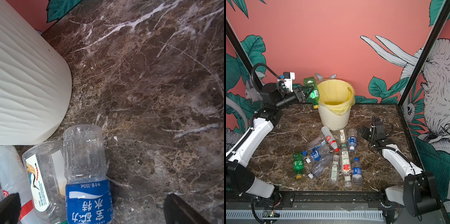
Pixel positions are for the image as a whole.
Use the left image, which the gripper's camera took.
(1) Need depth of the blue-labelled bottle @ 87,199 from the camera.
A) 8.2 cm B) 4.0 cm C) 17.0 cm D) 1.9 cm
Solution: C) 17.0 cm
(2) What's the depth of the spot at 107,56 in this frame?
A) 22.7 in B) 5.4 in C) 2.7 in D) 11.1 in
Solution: D) 11.1 in
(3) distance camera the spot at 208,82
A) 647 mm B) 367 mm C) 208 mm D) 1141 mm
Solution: C) 208 mm
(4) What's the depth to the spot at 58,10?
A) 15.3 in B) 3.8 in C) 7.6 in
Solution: A) 15.3 in
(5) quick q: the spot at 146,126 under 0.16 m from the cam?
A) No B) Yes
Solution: A) No
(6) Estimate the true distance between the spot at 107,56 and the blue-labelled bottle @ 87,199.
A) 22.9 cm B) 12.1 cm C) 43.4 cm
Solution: A) 22.9 cm
